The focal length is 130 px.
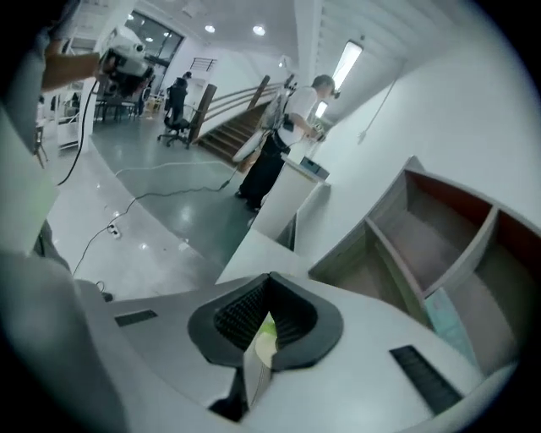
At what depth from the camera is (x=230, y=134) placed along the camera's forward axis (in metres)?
2.436

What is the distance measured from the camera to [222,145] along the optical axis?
89.71 inches

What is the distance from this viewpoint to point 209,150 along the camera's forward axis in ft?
7.162

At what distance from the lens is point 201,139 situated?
84.37 inches

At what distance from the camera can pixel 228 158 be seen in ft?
7.294

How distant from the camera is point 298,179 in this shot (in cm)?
86.7

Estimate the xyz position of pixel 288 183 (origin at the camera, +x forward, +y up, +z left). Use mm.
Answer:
(897, 231, -122)

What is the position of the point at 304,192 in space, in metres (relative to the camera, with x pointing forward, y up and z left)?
(0.921, 0.169, -0.245)

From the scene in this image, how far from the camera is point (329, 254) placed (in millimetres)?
504

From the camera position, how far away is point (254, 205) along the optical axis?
156.7cm

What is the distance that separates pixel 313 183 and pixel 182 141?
239.3 cm

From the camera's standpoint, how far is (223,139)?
92.09 inches

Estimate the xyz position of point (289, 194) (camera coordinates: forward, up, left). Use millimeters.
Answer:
(948, 160, -135)
